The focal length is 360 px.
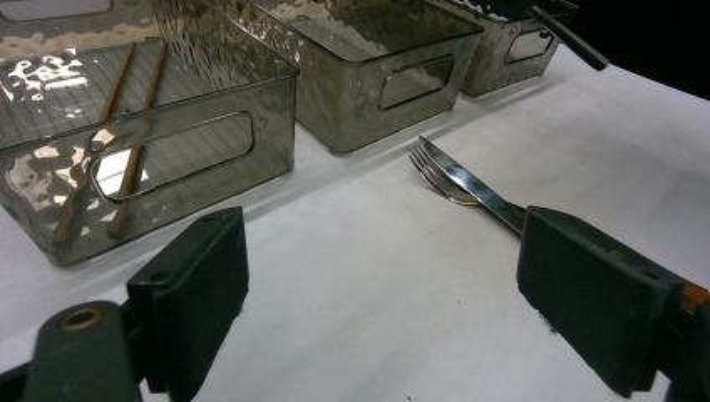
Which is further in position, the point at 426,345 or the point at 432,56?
the point at 432,56

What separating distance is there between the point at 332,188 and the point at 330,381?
129 mm

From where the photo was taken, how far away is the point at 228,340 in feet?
0.568

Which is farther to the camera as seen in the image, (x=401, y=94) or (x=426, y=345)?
(x=401, y=94)

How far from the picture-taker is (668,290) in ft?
0.198

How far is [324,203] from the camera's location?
246 mm

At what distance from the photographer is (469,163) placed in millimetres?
298

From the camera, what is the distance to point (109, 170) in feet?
0.774

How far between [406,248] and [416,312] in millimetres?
43

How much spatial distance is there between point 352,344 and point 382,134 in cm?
17.4

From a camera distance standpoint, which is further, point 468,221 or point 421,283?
point 468,221

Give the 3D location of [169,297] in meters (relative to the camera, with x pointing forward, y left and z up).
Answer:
(0.062, 0.032, -0.016)

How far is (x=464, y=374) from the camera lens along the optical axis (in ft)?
0.577

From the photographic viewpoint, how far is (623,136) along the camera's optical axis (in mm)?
364

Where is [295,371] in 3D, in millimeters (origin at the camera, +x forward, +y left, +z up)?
(167, 28, -78)

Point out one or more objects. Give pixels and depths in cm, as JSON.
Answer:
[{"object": "fork", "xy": [442, 181], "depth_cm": 27.1}]

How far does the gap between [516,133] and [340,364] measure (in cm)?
27.2

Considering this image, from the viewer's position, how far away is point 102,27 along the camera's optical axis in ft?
1.143
